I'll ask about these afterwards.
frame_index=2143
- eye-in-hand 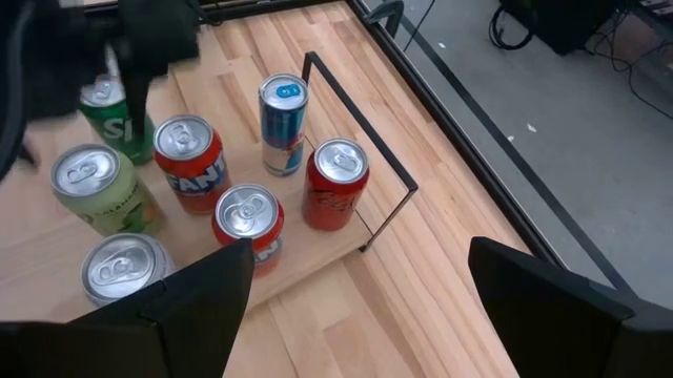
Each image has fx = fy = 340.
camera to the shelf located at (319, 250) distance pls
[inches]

16.6

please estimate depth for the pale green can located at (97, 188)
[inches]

11.5

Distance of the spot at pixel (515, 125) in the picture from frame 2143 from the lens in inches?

72.7

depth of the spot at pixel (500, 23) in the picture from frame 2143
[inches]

90.6

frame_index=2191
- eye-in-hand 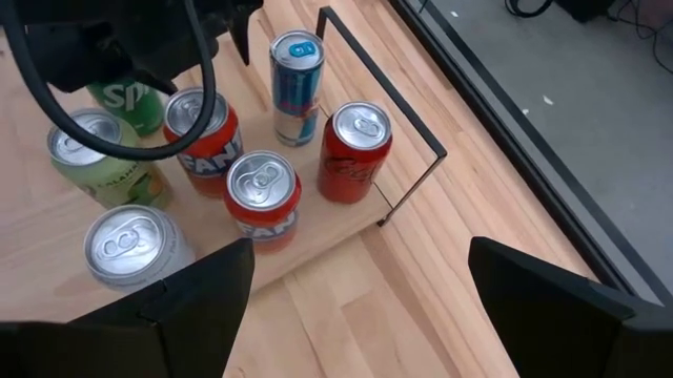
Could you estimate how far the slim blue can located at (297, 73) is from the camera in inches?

12.6

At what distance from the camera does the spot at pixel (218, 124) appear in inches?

11.6

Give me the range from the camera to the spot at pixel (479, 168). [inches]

20.4

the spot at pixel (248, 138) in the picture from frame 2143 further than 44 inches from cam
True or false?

false

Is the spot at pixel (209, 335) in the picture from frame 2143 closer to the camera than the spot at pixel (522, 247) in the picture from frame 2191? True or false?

true

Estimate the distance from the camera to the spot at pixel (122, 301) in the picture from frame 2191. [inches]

2.6

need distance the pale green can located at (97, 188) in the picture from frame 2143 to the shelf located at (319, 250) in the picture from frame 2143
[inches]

9.5

